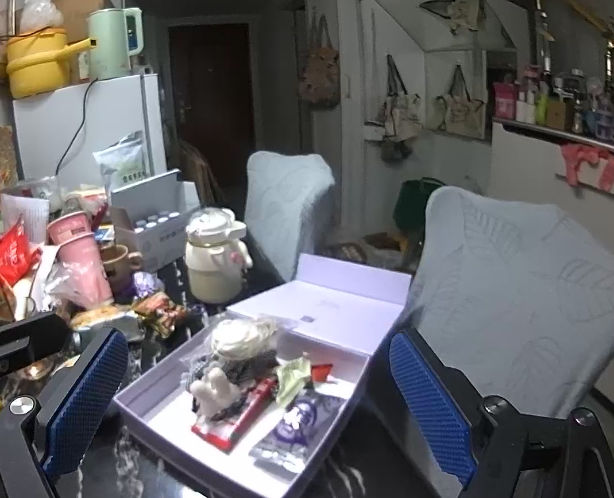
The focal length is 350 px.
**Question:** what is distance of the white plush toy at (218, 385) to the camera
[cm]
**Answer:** 36.2 cm

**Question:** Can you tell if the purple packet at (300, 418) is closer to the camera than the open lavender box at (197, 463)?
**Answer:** no

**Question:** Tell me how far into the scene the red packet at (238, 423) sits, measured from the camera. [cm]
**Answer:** 36.4 cm

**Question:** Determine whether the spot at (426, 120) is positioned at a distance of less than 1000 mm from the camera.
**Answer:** no

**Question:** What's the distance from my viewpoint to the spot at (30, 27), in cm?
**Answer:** 65.3 cm

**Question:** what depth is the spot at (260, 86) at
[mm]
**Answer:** 3657 mm

